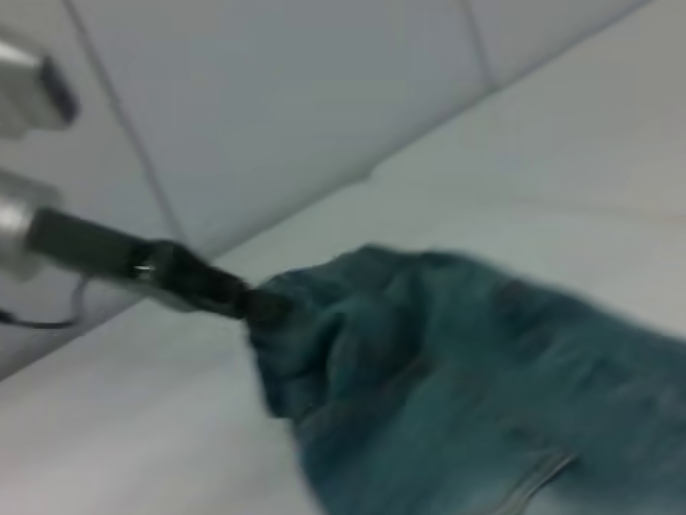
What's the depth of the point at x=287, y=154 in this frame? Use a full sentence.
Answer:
Seen from the camera, the point at x=287, y=154 lies at a depth of 87.4 centimeters.
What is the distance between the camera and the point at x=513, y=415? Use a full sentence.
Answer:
The point at x=513, y=415 lies at roughly 43.5 centimeters from the camera.
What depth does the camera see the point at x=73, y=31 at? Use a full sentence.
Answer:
The camera sees the point at x=73, y=31 at a depth of 75.7 centimeters.
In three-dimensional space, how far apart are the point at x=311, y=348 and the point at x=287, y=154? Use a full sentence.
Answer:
As the crow flies, the point at x=311, y=348 to the point at x=287, y=154 is 41.6 centimeters.
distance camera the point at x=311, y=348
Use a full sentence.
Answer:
The photo places the point at x=311, y=348 at a depth of 48.9 centimeters.
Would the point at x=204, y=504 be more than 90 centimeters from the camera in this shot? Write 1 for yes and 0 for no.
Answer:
0
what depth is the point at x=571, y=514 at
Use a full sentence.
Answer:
From where the picture was taken, the point at x=571, y=514 is about 36.5 centimeters away.
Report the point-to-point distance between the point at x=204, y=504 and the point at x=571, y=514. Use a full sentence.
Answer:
The vector from the point at x=204, y=504 to the point at x=571, y=514 has a length of 21.6 centimeters.
